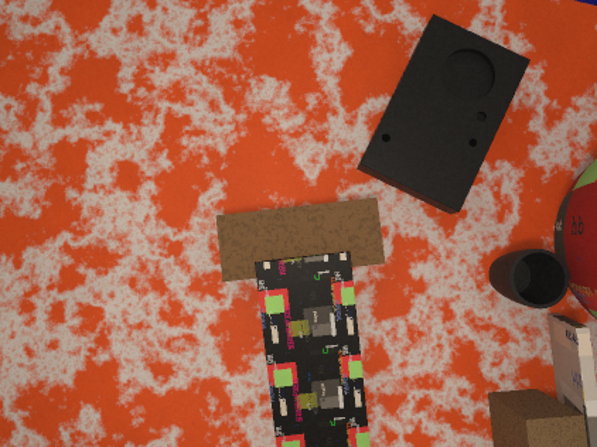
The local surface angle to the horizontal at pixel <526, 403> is 90°.
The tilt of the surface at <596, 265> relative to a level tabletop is 89°.
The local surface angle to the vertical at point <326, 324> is 80°.
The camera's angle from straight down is 3°.
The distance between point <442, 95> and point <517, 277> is 6.6 inches.
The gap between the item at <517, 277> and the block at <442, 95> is 2.0 inches.
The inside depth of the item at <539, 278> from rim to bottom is 2.1 inches.
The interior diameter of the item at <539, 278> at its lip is 1.6 inches.
